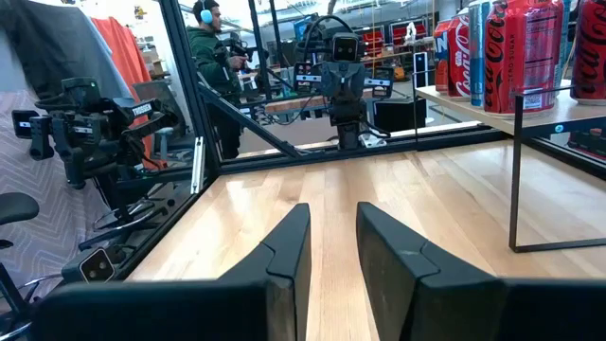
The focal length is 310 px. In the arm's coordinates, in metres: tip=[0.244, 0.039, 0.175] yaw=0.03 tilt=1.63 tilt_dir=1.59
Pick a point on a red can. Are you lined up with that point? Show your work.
Red can: at (525, 20)
Spot straight below the gripper: below the picture
Offset right in the picture: about 0.216 m
Offset up in the picture: about 0.227 m
Picture right, in the arm's axes = (cos(yaw), sin(yaw)) = (cos(0.03), sin(0.03)) = (1.000, 0.030)
Picture up, in the arm's axes = (-sin(yaw), cos(yaw)) = (-0.030, 1.000)
Move = offset right * picture right + offset up * picture up = 0.216 * (1.000, 0.030) + 0.227 * (-0.030, 1.000) = (0.209, 0.233) m
Goal = tip + move = (0.244, 0.039) + (0.209, 0.233) = (0.453, 0.272) m
Distance to move = sqrt(0.209^2 + 0.233^2) = 0.313 m
Lined up (within 0.02 m)? 0.313 >= 0.02, so no
